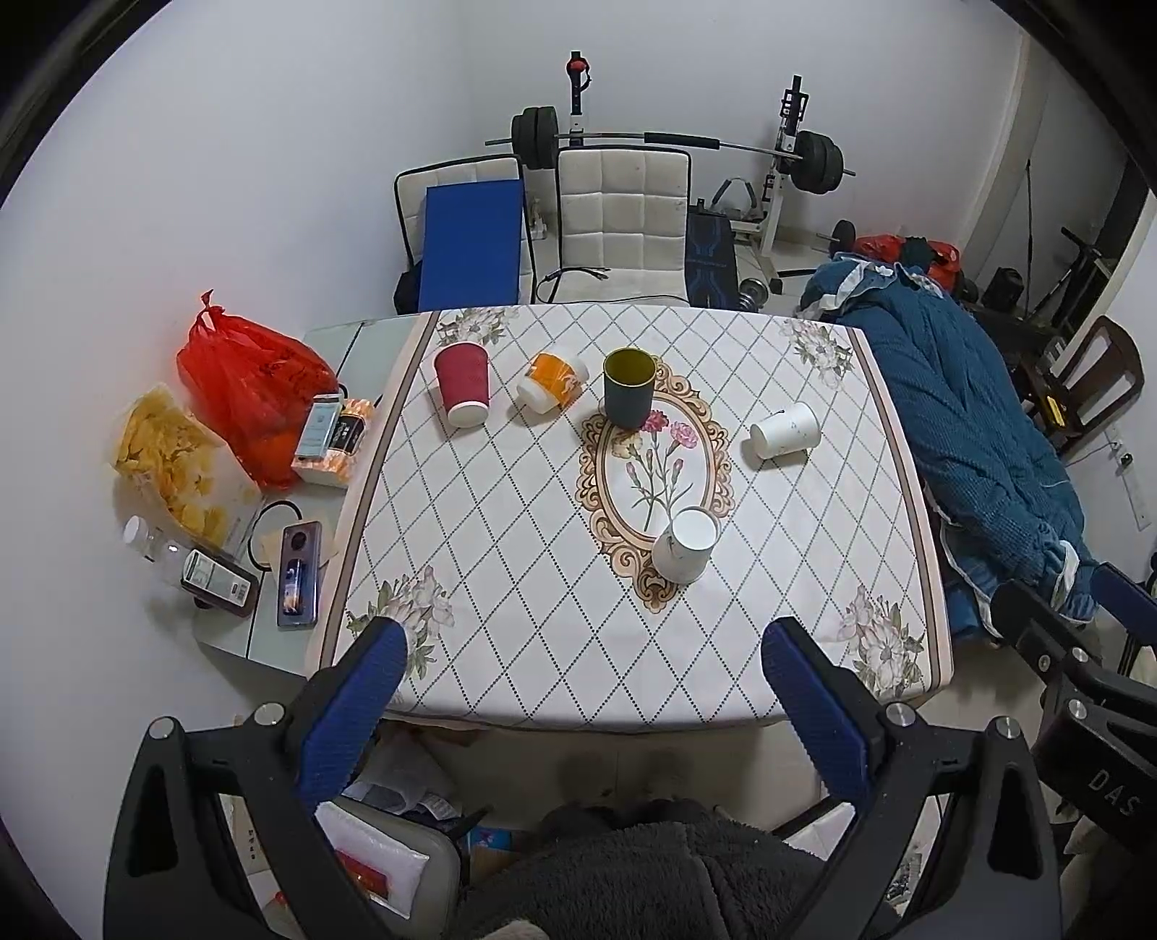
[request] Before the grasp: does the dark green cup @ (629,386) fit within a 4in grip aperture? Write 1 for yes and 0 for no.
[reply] 1
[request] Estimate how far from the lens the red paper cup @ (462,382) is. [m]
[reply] 0.607m
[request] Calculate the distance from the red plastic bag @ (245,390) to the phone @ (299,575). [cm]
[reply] 29.2cm
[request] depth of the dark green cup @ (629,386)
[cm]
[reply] 53.8cm
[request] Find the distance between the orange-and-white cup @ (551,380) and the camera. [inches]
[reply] 23.6in
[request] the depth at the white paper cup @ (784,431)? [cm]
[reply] 55.2cm
